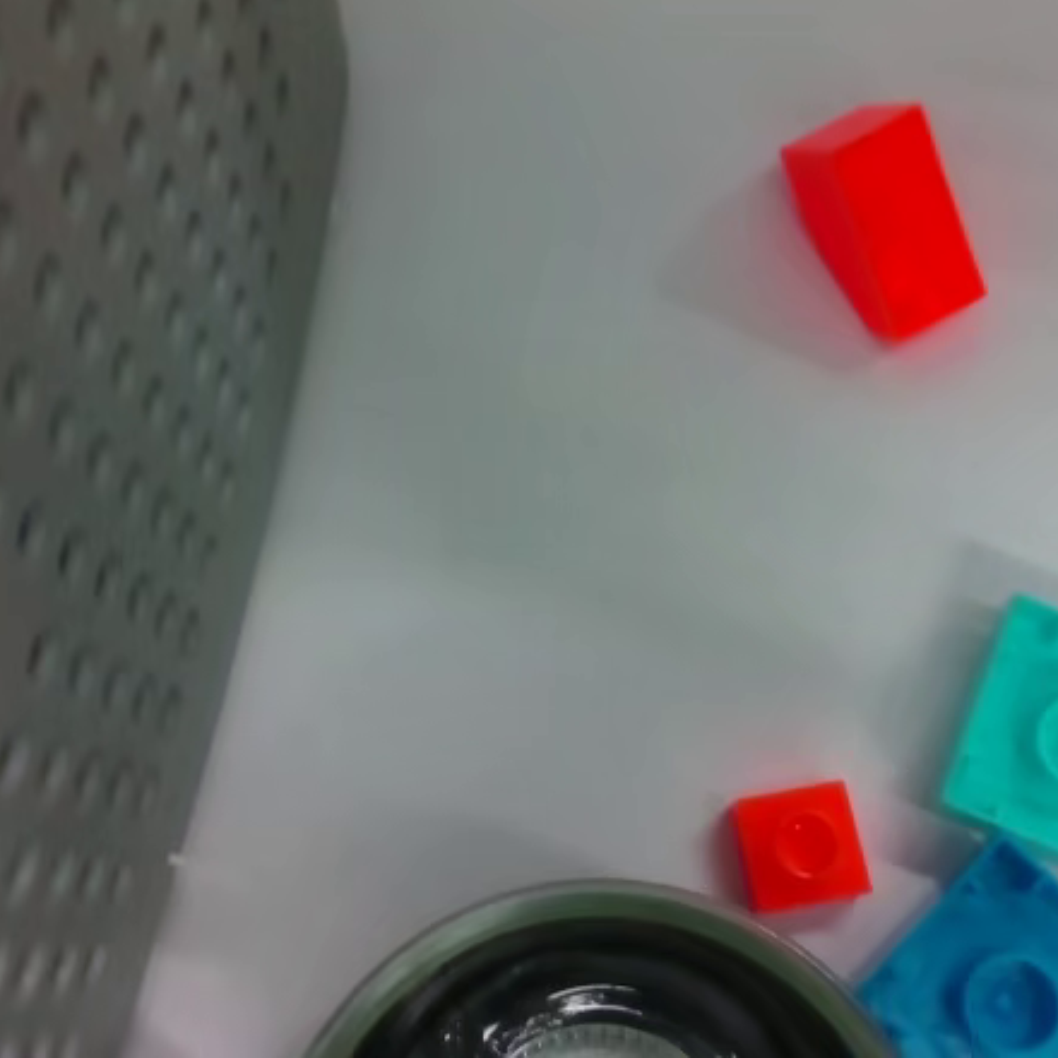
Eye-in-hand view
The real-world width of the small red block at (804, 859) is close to 1.5 cm.
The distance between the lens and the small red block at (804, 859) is 19.9 cm.
